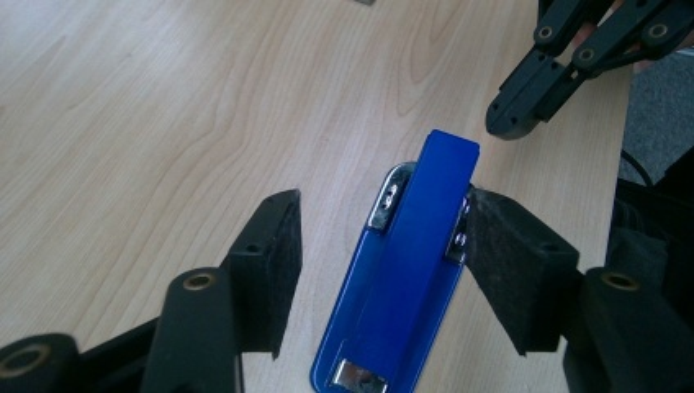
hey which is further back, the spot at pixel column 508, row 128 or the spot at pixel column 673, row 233 spot at pixel column 673, row 233
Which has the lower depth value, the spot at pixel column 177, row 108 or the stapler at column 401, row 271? stapler at column 401, row 271
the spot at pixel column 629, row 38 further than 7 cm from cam yes
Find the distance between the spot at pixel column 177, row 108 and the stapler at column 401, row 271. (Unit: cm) 19.5
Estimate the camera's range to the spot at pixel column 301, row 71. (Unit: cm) 25.1
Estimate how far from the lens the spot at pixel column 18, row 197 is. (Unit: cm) 22.7
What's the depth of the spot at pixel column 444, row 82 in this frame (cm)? 24.0
